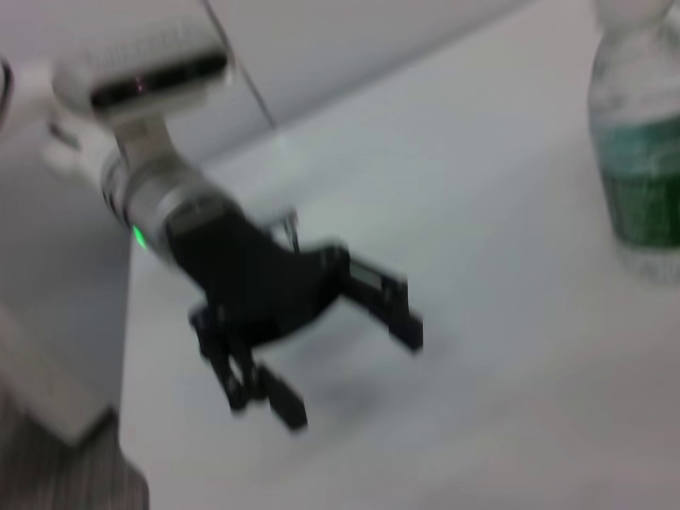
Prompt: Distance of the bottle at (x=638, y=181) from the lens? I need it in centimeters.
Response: About 33.3 centimeters from the camera.

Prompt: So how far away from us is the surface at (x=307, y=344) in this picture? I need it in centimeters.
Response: It's roughly 47.5 centimeters from the lens.

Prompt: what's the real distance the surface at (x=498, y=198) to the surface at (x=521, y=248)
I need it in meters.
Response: I'd say 0.071 meters.

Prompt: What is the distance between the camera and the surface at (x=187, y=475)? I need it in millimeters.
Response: That's 422 millimeters.

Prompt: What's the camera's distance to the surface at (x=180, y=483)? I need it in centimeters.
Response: Maybe 41.9 centimeters.

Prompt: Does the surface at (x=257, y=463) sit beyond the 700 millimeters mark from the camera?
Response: no

